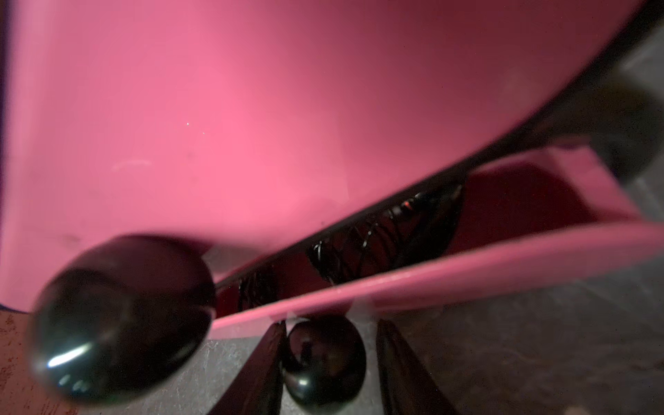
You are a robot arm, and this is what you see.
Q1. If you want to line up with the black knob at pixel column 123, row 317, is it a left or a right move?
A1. Left

